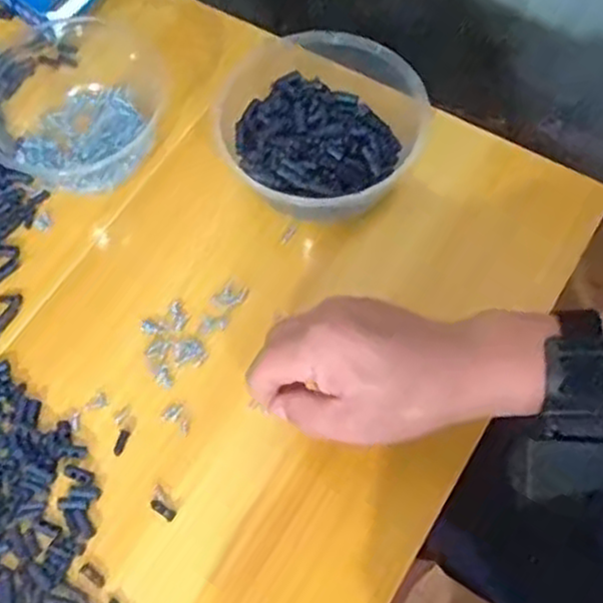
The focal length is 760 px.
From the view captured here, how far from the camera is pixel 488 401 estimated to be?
385 millimetres

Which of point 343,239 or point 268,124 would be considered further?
point 343,239

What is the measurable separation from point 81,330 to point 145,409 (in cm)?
7.3

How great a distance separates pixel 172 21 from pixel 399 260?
0.839 feet

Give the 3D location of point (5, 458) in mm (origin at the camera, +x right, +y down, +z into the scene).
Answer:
(-183, 97, 463)

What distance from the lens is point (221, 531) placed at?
17.65 inches

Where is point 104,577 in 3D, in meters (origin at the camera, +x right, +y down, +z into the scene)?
(-0.115, 0.162, 0.437)

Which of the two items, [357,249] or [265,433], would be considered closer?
[265,433]

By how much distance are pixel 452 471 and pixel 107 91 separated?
1.199 ft

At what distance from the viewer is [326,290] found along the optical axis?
1.918ft

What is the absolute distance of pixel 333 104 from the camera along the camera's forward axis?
545mm

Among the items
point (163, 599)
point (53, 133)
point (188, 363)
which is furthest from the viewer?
point (53, 133)

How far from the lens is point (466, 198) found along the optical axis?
0.56 m

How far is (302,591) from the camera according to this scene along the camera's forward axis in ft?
1.43

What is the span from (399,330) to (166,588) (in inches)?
8.03

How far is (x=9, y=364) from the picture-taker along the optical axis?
492 mm

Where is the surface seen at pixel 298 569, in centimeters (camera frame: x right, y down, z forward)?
(-0.1, 15.8, 44.1)

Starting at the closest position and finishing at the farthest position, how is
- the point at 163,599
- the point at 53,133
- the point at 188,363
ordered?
1. the point at 163,599
2. the point at 188,363
3. the point at 53,133

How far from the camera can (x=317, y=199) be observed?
19.43 inches

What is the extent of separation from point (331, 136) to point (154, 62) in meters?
0.15

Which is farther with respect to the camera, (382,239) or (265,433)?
(382,239)

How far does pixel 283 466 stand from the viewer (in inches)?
18.09

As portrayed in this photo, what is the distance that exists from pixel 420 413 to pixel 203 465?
14.8 cm
